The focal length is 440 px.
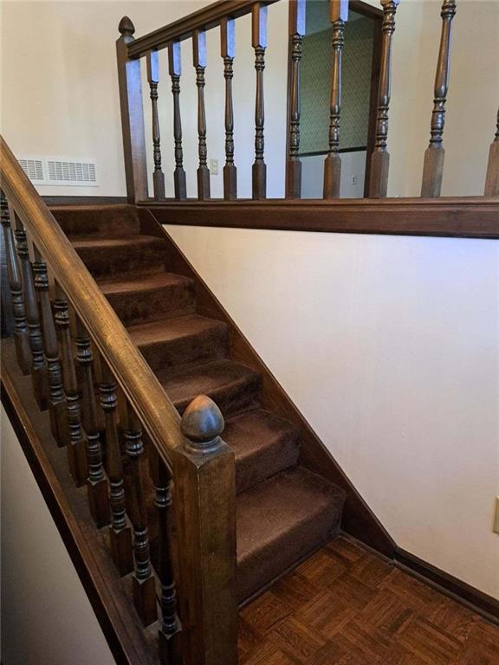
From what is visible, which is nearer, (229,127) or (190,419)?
(190,419)

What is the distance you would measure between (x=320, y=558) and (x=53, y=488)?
3.39 feet

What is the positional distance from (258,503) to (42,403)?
2.90ft

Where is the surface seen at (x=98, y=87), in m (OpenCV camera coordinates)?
(-0.92, -1.49, 2.66)

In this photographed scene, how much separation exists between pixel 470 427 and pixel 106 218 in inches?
78.9

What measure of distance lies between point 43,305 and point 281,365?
40.1 inches

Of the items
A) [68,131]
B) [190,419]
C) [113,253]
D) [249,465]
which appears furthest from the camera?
[68,131]

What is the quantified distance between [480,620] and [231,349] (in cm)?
140

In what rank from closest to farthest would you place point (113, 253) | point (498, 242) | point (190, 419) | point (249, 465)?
point (190, 419), point (498, 242), point (249, 465), point (113, 253)

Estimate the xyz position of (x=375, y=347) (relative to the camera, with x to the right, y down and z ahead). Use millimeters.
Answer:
(456, 55, 1583)

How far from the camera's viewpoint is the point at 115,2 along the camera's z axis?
8.66 feet

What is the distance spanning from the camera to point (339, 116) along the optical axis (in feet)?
4.99

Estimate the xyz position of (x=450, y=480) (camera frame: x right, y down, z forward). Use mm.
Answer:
(679, 498, 1474)

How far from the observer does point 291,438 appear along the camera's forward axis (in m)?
1.87

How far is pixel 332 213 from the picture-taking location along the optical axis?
1.59 metres

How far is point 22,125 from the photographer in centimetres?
244

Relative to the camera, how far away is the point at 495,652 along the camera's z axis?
4.37 ft

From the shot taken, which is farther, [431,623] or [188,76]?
[188,76]

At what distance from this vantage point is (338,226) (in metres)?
1.59

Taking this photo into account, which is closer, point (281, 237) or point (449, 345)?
point (449, 345)

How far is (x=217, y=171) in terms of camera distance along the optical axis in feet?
10.4

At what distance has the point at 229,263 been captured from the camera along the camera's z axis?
206 centimetres

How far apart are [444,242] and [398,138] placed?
2.73m
